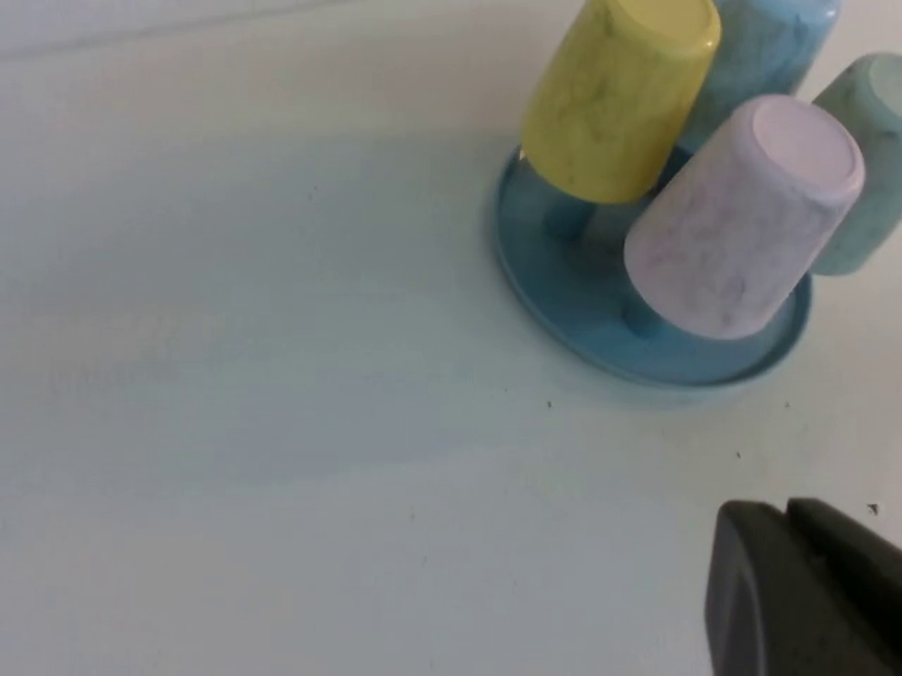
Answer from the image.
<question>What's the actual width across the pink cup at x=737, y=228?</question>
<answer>About 2.6 inches across.</answer>
